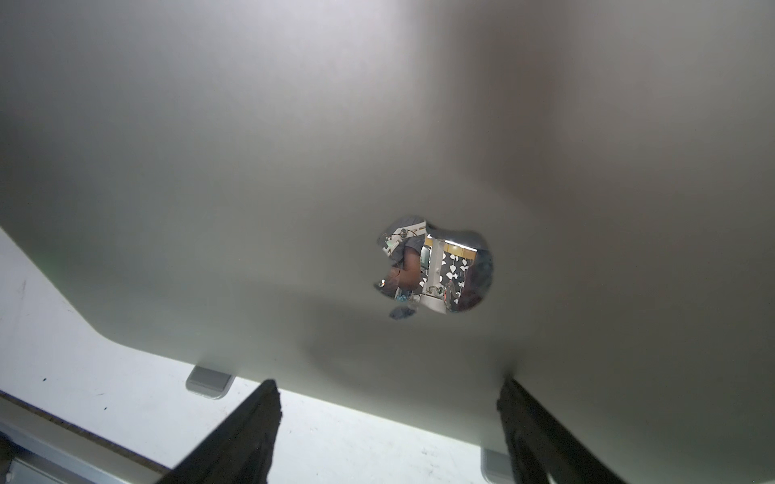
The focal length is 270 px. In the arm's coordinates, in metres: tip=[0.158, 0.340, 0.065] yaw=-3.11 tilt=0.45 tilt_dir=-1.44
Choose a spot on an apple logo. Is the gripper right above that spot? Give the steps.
Apple logo: at (440, 273)
Going straight down, the gripper lands at: (391, 370)
Gap right in the picture ≈ 0.015 m
Gap up in the picture ≈ 0.042 m
Picture right, in the arm's axes = (cos(yaw), sin(yaw)) = (cos(-3.11), sin(-3.11)) = (-1.000, -0.032)
Picture up, in the arm's axes = (-sin(yaw), cos(yaw)) = (0.032, -1.000)
Move = gap right × picture right + gap up × picture up = 0.015 × (-1.000, -0.032) + 0.042 × (0.032, -1.000) = (-0.014, -0.042) m
New position = tip + move = (0.158, 0.340) + (-0.014, -0.042) = (0.144, 0.298) m
Length of the move = √((-0.014)² + (-0.042)²) = 0.044 m
Lined up (within 0.02 m)? 0.044 ≥ 0.02, so no
